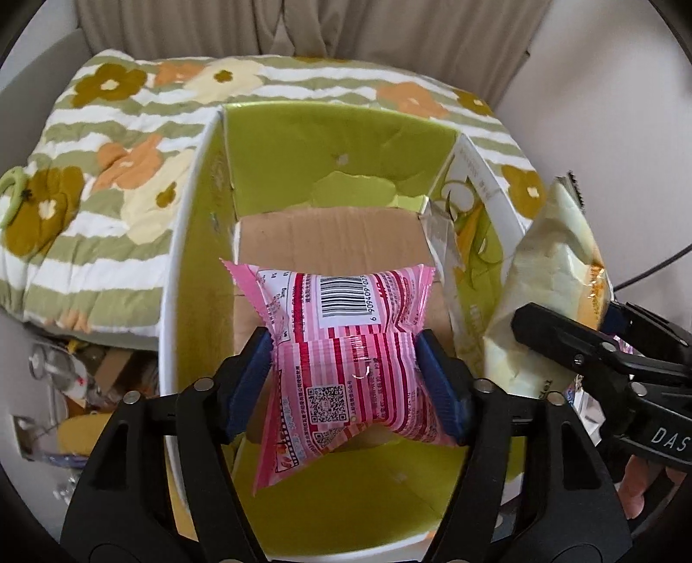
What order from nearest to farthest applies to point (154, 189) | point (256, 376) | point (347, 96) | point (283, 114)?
point (256, 376) → point (283, 114) → point (154, 189) → point (347, 96)

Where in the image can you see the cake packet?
[549, 277]

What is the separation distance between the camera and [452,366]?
0.278ft

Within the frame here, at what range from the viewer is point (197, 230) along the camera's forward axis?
15.4 centimetres

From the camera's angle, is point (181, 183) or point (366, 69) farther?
point (366, 69)

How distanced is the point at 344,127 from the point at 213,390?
0.25m

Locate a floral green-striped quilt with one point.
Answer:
[108, 173]

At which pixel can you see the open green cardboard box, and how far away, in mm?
[302, 143], 240 mm

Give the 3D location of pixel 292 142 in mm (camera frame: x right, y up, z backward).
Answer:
(-52, 120, -235)

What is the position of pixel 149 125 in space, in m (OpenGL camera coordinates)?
(-0.601, 0.430, -0.563)

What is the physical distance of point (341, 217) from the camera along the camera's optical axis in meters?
0.31

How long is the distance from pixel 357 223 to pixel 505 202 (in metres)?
0.17

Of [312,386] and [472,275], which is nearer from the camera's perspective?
[312,386]

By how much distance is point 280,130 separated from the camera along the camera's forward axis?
221 mm

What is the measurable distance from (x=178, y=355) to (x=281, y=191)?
213mm

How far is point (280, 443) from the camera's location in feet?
0.28

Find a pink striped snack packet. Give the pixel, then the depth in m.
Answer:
(346,346), 0.100 m

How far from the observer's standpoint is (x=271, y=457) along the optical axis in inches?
3.31

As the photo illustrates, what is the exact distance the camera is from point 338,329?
0.341 feet

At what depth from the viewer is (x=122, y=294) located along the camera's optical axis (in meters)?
0.37

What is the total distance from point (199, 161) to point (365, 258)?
0.20 meters
